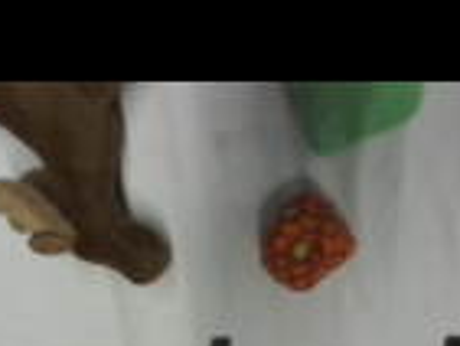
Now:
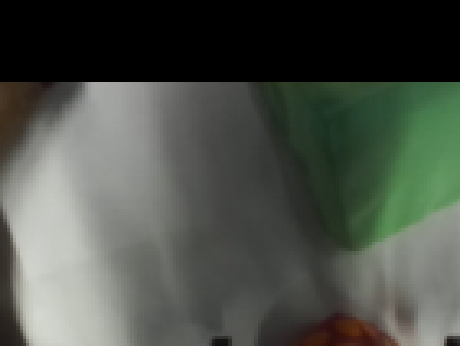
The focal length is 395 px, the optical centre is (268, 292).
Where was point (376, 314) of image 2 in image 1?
[332, 198]
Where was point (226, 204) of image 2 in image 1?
[249, 116]
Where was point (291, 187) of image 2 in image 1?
[288, 110]
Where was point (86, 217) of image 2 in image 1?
[169, 115]
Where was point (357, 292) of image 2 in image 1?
[321, 182]
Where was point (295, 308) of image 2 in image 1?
[283, 187]
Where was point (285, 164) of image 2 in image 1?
[286, 96]
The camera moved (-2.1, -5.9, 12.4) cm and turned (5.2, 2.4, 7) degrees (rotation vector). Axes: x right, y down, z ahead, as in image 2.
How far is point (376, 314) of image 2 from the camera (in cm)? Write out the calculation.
Same point in image 1: (332, 198)
Lens distortion: small
Corrected for the turn = (332, 198) rotated by (-5.2, -2.4, -7) degrees = (305, 230)
Disparity in y = 230 - 314 = -84 px
Pixels from centre = 230 - 292 = -62 px
Depth = (focal length * move down - pixels from centre * move ahead) / disparity = (395 * (-5.9) - (-62) * 12.4) / (-84) = (-2330.5 - (-768.8)) / (-84) = -1561.7 / (-84) = 18.6 cm
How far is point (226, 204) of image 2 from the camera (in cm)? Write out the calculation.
Same point in image 1: (249, 116)
Lens distortion: small
Corrected for the turn = (249, 116) rotated by (-5.2, -2.4, -7) degrees = (215, 161)
Disparity in y = 161 - 204 = -43 px
Pixels from centre = 161 - 292 = -131 px
Depth = (focal length * move down - pixels from centre * move ahead) / disparity = (395 * (-5.9) - (-131) * 12.4) / (-43) = (-2330.5 - (-1624.4)) / (-43) = -706.1 / (-43) = 16.4 cm
